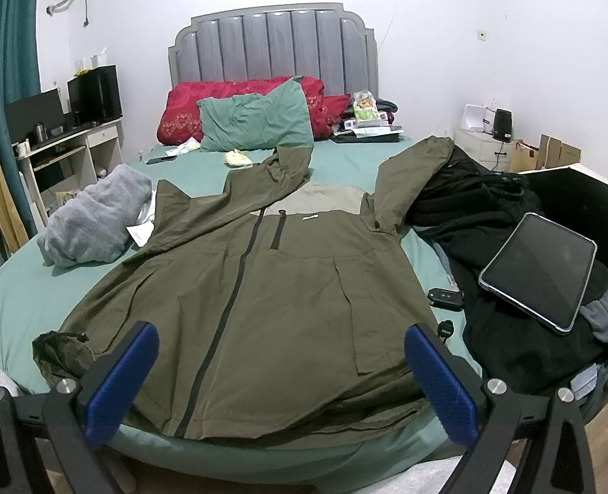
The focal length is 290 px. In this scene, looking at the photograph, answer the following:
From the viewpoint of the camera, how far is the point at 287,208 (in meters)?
0.756

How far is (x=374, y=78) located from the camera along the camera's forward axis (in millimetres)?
1801

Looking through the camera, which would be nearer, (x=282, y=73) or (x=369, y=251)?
(x=369, y=251)

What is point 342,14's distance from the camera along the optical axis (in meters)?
1.517

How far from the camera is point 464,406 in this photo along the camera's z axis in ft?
0.221

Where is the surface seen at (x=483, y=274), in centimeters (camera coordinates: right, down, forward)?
(28.3, 4.5, 39.6)

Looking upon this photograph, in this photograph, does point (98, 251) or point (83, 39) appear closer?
point (98, 251)

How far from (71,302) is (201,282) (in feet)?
1.024

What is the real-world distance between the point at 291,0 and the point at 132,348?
223.3 centimetres

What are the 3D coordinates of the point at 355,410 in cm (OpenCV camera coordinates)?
(6.1, 18.4, 29.0)

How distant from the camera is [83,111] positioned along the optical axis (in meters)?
1.589

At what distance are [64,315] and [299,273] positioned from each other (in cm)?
48.6

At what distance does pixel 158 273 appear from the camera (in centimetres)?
51.0

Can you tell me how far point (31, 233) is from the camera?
3.937 ft

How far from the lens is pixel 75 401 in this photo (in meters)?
0.057

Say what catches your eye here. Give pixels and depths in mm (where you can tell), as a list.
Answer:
- key fob (445, 298): 444 mm
- tablet (537, 271)

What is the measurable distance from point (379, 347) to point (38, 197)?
1952mm

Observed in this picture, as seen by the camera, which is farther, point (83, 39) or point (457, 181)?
point (83, 39)
